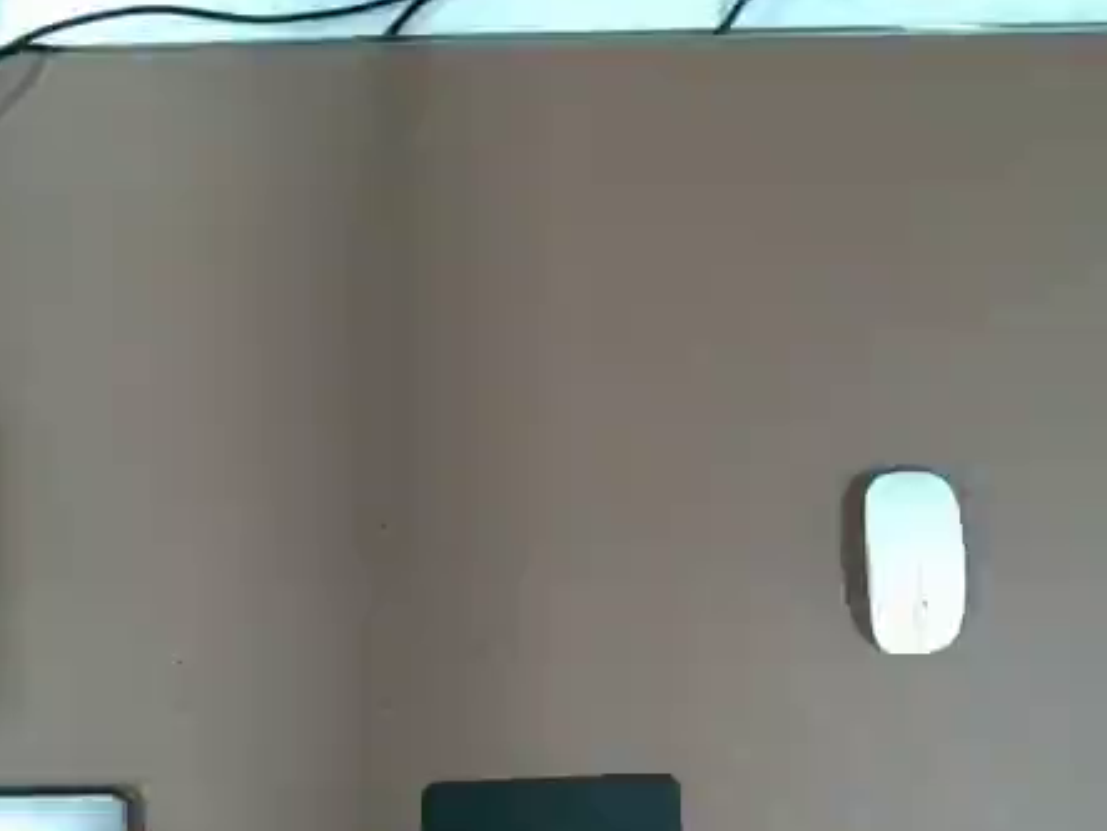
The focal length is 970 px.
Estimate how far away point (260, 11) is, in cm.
60.6
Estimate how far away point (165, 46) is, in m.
0.61
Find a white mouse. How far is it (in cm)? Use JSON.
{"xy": [913, 507], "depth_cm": 59.1}
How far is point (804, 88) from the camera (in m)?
0.60
